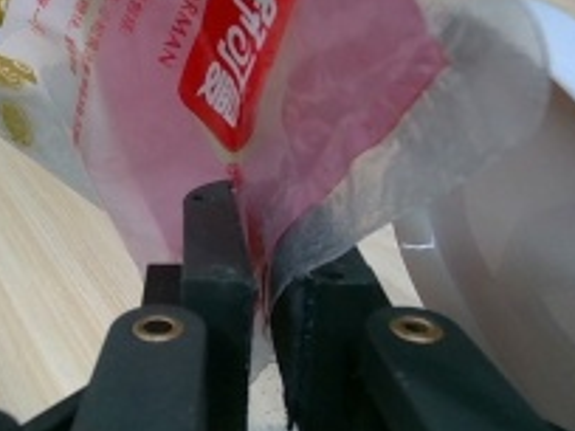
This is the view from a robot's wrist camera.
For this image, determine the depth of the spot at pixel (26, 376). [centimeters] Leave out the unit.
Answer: 26.8
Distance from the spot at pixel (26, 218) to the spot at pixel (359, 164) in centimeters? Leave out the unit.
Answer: 30.6
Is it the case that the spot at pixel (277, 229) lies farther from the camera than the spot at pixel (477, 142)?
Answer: Yes
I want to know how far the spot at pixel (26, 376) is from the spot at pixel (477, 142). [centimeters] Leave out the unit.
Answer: 25.6
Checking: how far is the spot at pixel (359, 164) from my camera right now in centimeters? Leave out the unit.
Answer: 7.9
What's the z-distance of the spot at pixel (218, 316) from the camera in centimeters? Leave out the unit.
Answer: 8.0
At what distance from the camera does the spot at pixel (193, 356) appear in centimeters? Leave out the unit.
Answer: 6.7
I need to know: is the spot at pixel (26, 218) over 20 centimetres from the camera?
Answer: Yes
